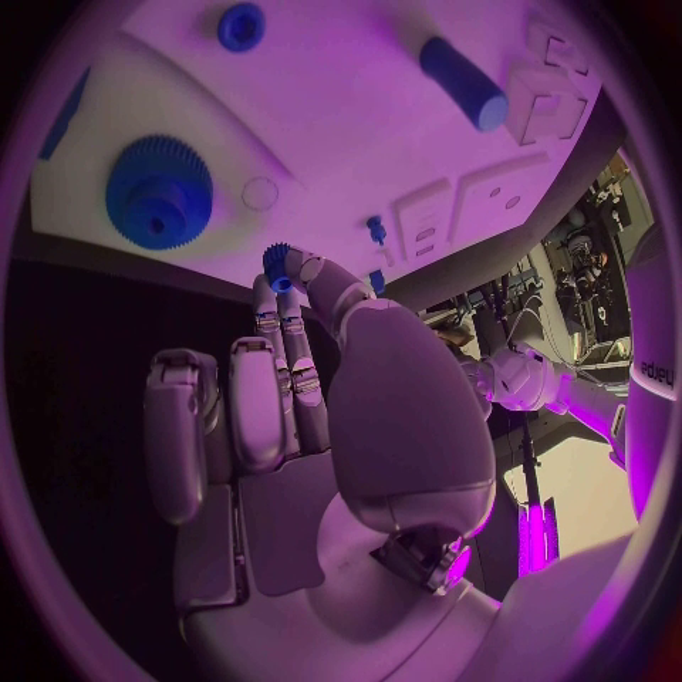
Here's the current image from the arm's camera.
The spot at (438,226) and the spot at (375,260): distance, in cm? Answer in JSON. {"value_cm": 8}
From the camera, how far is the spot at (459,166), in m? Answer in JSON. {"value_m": 0.11}
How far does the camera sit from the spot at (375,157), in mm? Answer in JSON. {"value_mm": 97}
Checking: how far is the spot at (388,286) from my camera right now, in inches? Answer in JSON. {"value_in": 13}
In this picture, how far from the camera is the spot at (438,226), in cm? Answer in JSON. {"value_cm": 18}
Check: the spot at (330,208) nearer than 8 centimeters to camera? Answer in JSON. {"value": false}
